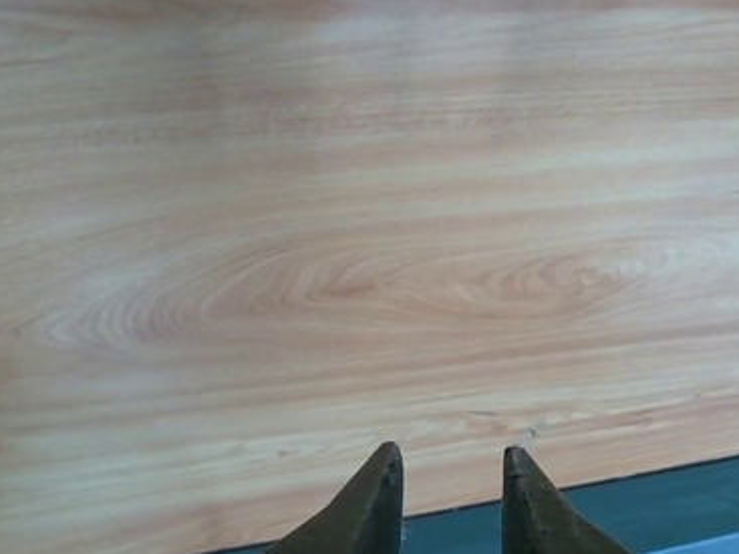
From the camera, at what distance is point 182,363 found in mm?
239

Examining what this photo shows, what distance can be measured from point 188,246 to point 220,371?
57mm

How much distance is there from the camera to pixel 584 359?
28.5 centimetres

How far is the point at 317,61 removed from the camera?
169 mm

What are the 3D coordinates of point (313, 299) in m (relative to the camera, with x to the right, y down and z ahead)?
(-0.016, 0.007, 0.227)

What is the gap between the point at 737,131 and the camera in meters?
0.207

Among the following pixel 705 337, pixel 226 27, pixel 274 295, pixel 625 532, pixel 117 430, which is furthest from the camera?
pixel 625 532

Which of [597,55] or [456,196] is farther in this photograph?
[456,196]

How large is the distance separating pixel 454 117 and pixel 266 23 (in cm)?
4.9

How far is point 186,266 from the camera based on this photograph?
20.8 cm

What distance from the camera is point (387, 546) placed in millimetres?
98

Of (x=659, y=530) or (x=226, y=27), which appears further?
(x=659, y=530)

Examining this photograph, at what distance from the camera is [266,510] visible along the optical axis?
1.074ft

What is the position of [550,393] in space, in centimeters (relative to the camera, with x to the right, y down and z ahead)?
(7.1, 4.6, 30.0)

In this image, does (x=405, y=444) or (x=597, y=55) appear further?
(x=405, y=444)

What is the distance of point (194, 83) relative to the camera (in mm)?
168

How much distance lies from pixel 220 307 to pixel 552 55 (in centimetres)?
11.0

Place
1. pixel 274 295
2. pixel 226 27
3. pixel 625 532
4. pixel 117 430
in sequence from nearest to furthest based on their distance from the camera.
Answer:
1. pixel 226 27
2. pixel 274 295
3. pixel 117 430
4. pixel 625 532

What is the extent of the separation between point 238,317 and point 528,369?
0.112 meters

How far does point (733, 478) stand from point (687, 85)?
30.3cm

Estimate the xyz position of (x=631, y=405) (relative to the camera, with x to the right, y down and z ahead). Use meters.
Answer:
(0.112, 0.055, 0.323)

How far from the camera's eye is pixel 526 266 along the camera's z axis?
23.5 centimetres

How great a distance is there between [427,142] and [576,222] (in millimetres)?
59
